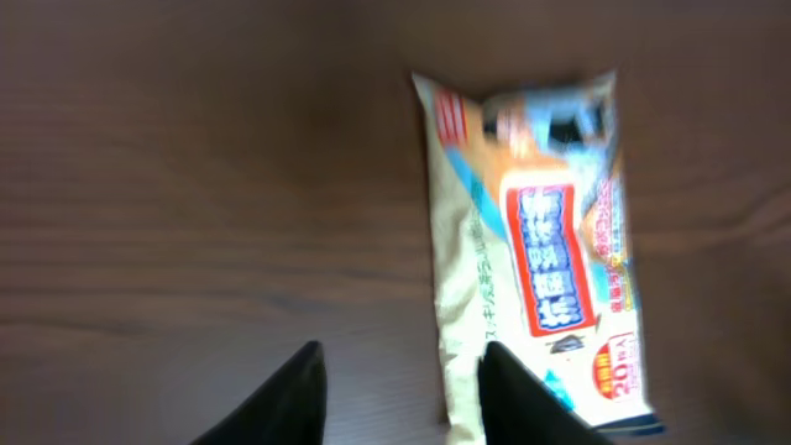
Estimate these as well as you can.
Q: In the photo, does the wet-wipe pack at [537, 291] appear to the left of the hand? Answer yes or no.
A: No
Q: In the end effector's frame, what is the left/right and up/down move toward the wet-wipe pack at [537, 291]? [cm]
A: Right: 7.4 centimeters, down: 5.3 centimeters
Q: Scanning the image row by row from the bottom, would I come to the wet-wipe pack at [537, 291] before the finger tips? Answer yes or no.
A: No
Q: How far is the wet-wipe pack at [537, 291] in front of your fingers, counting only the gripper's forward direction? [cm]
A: 10.4 centimeters
